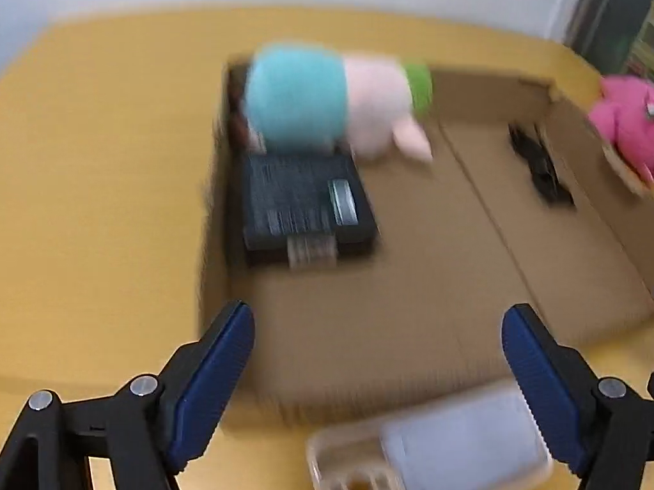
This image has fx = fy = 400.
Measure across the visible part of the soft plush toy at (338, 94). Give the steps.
Actual span ≈ 8.5 cm
Edge pixels: (335, 144), (341, 54)
Span in the image = √((341 − 335)² + (144 − 54)²) = 90 px
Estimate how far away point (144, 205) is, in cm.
31.7
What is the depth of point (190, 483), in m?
0.173
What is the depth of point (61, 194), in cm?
30.0
